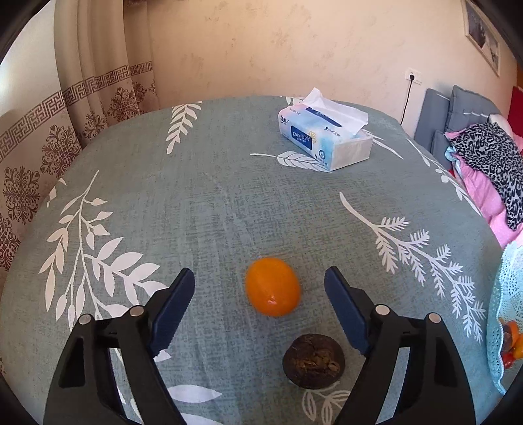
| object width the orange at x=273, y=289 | 0.04 m. |
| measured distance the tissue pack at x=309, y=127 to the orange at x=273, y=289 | 0.22 m. |
